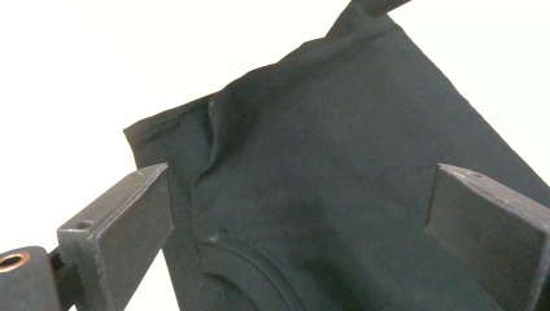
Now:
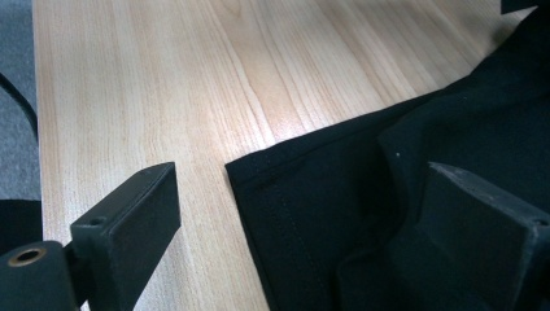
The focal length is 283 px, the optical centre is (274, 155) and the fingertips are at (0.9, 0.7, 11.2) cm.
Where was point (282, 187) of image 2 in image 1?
[161, 139]
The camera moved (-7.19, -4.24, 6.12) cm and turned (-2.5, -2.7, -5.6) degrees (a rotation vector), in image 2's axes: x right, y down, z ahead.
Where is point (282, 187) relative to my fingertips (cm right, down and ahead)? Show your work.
In image 1: (161, 139)
Lens distortion: small
With the camera's turn undone = (161, 139) rotated by (2.5, 2.7, 5.6) degrees = (178, 117)
Parallax in x = 178 - 282 = -104 px
Pixels from centre = 178 - 274 = -96 px
Depth = (focal length · move right - pixels from centre · move ahead) / parallax = (283 · (-7.19) - (-96) · 6.12) / (-104) = (-2034.77 - (-587.52)) / (-104) = -1447.25 / (-104) = 13.9 cm
Right of the camera = (x - centre x) · depth / focal length = (282 - 274) · 13.9 / 283 = 0.4 cm
Down from the camera = (y - centre y) · depth / focal length = (187 - 155) · 13.9 / 283 = 1.6 cm
From the fingertips = (right, down, depth) - fingertips = (0.4, 1.6, 13.9) - (0.9, 0.7, 11.2) = (-0.5, 0.9, 2.7) cm
Between the fingers? no
